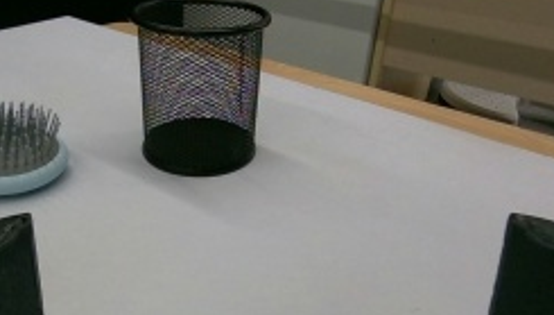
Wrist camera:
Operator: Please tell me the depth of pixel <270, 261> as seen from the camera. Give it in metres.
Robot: about 0.256 m
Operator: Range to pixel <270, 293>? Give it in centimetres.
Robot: about 23.5 cm
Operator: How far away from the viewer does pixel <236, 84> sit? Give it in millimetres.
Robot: about 306 mm
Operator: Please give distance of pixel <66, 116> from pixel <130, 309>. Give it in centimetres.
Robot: about 23.1 cm
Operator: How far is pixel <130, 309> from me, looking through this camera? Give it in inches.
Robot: about 8.5 in
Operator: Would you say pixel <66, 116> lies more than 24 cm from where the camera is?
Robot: yes
